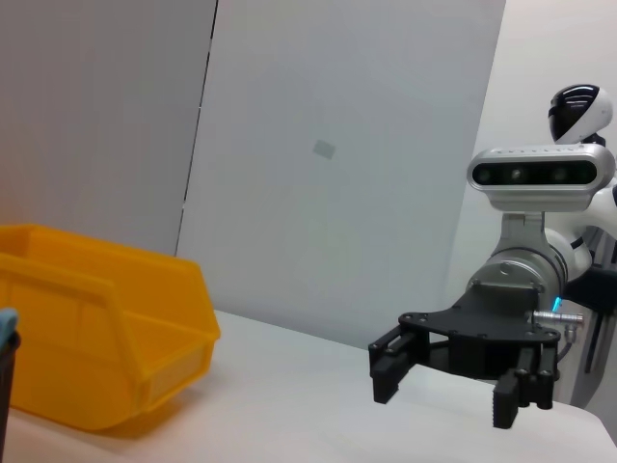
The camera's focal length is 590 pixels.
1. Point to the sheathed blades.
Can't see any sheathed blades
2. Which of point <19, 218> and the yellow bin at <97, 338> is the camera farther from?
point <19, 218>
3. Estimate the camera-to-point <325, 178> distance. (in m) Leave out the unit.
0.840
